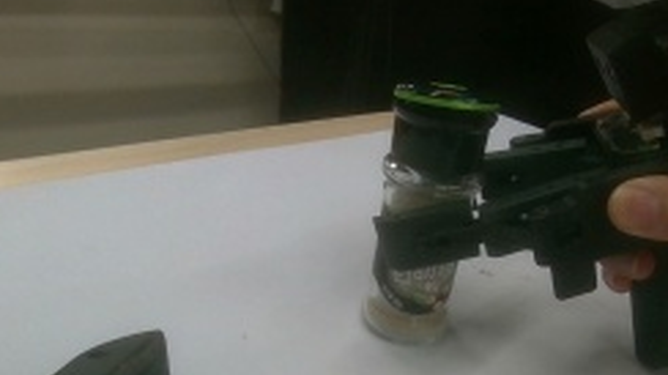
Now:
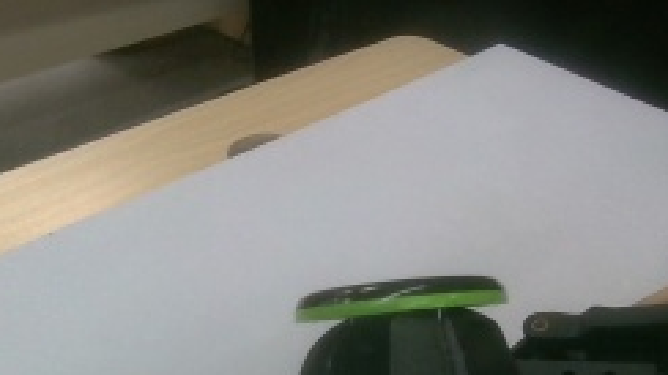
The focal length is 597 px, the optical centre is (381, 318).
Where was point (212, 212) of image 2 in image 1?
[282, 167]
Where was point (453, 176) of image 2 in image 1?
hidden
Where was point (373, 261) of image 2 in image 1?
hidden
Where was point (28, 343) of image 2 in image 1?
[157, 209]
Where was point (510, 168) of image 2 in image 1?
hidden
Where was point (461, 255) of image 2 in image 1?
hidden
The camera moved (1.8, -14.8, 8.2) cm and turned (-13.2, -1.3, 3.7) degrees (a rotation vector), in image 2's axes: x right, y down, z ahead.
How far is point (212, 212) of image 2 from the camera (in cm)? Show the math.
Match in image 1: (282, 167)
Lens distortion: small
Corrected for the turn = (282, 167) rotated by (13.2, 1.3, -3.7) degrees = (273, 17)
Shift in y = 17 − 212 = -195 px
Pixels from centre = 17 − 318 = -301 px
Depth = (focal length × move down − pixels from centre × move ahead) ÷ shift = (597 × (-14.8) − (-301) × 8.2) ÷ (-195) = (-8835.6 − (-2468.2)) ÷ (-195) = -6367.4 ÷ (-195) = 32.7 cm
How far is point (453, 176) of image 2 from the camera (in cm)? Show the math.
Match in image 1: hidden, so can't triangulate
Depth by eye ≈ 36.6 cm
